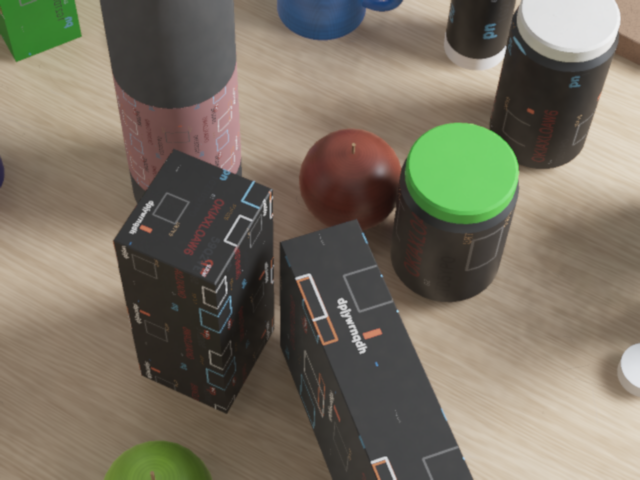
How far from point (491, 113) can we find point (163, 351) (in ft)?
1.149

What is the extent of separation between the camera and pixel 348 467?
0.849m

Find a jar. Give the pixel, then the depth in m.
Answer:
(553, 78), 0.967 m

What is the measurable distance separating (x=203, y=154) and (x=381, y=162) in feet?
0.441

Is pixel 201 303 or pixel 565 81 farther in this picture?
pixel 565 81

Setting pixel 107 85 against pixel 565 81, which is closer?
pixel 565 81

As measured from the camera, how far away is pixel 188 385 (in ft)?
3.079

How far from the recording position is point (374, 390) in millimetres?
799

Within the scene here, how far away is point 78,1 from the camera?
115.4cm

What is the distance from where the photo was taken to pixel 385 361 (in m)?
0.810

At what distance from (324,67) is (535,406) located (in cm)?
34.9

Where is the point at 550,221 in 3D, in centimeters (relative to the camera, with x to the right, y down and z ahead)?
(18.3, -1.5, 104.4)

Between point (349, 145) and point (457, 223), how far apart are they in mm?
123

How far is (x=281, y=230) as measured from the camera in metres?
1.034

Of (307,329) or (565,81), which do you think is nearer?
(307,329)

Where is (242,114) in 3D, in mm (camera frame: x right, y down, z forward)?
(-64, -104, 1093)

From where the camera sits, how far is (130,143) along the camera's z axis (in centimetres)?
96.3

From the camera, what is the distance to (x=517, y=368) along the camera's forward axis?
3.200 feet
